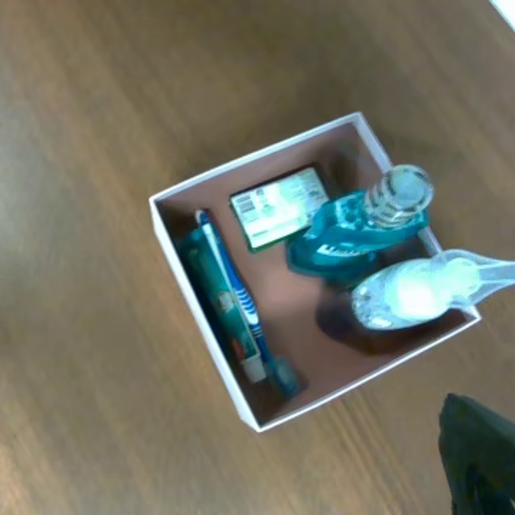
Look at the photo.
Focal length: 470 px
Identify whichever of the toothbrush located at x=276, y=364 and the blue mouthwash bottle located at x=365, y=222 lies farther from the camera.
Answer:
the toothbrush
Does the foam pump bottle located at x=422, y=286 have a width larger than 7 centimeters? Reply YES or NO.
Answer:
NO
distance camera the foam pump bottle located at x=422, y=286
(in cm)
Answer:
30.7 centimeters
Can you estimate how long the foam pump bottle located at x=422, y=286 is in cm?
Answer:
10.3 centimeters
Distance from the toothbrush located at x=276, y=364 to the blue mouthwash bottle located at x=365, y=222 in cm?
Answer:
16.3 centimeters
